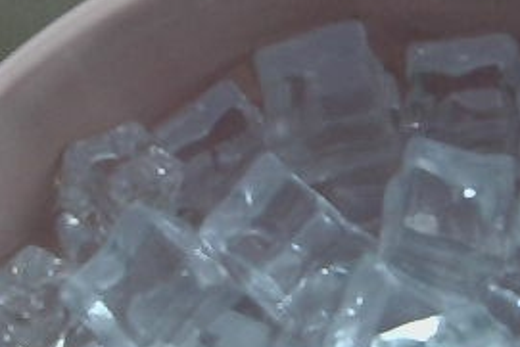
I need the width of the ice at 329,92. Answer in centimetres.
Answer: Around 2.6 cm, I'd say.
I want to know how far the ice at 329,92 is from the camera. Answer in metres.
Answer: I'd estimate 0.176 m.
